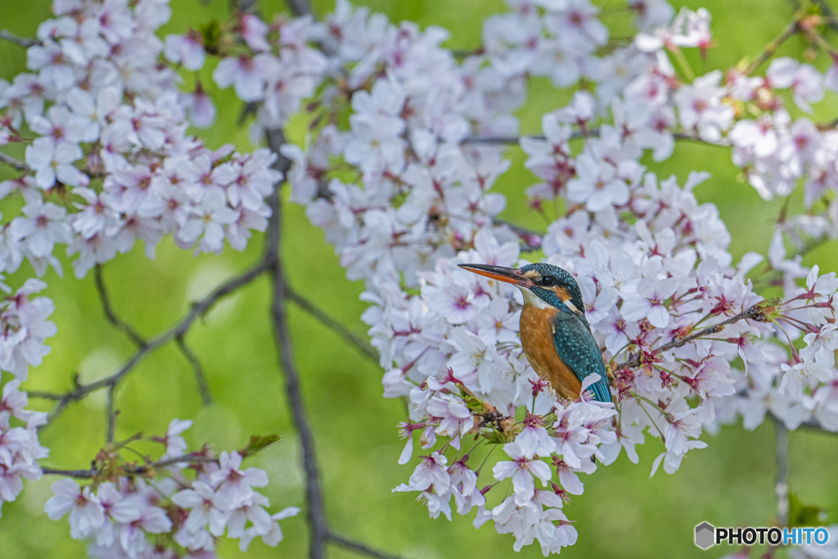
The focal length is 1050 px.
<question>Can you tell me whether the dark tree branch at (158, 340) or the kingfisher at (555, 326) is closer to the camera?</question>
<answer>the kingfisher</answer>
